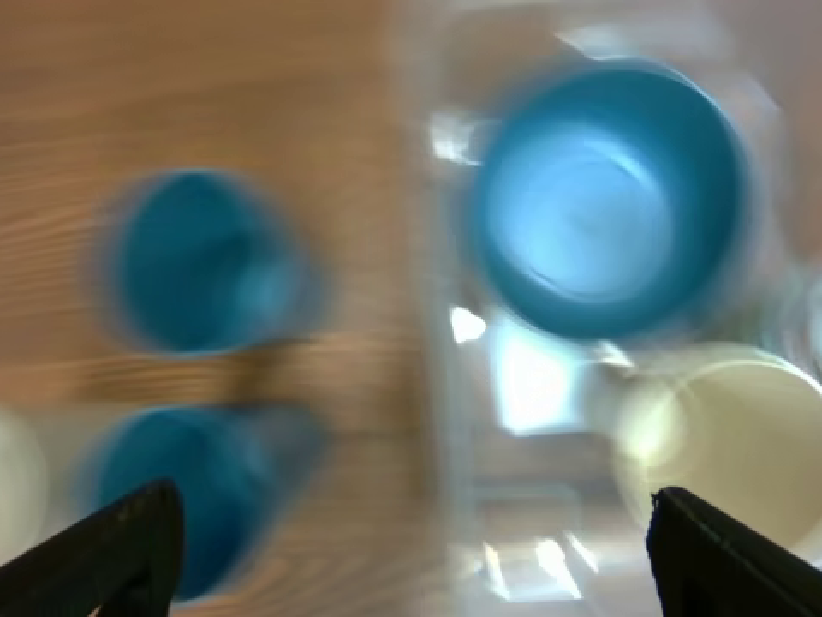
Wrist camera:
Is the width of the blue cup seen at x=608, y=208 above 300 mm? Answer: no
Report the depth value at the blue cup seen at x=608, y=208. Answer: about 381 mm
